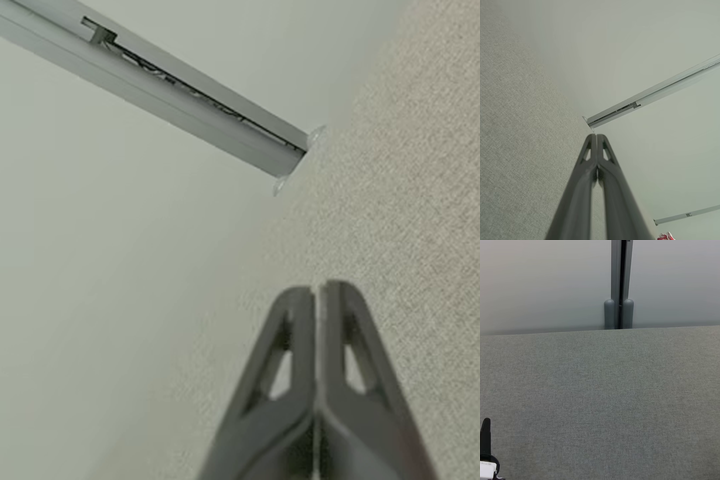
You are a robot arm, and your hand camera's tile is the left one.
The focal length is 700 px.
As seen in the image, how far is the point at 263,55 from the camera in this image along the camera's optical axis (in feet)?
2.40

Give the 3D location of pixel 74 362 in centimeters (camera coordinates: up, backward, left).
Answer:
(-15.9, -92.4, 21.3)

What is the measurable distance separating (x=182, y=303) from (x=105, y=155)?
0.21m

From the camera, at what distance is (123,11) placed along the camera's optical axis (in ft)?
2.32

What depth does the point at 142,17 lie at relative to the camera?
710 mm

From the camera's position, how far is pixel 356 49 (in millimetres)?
719

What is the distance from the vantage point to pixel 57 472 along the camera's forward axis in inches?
40.15

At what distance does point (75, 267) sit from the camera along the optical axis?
0.85 meters

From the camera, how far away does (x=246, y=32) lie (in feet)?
2.35

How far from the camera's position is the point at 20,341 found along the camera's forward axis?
0.91m

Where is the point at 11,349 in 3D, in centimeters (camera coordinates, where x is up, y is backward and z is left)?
(-13.8, -91.2, 28.7)

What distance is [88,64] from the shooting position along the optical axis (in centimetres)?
73.5

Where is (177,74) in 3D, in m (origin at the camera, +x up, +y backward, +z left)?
(0.174, -0.740, 0.065)
